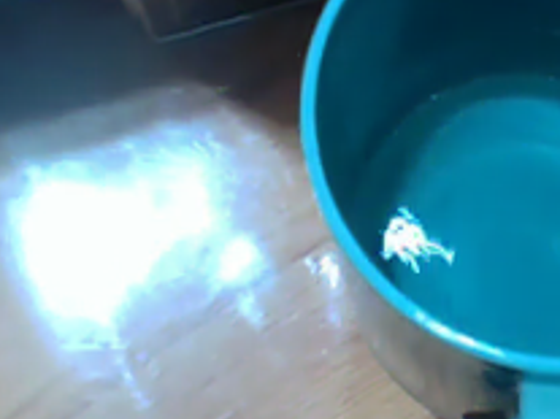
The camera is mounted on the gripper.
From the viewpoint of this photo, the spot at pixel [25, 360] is 42.7 cm away.
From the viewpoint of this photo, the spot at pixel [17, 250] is 43.2 cm away.
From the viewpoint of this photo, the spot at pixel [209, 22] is 40.6 cm away.
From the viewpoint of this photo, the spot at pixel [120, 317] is 42.8 cm away.
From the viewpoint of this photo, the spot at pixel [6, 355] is 42.8 cm away.
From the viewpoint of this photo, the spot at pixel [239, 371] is 42.5 cm away.
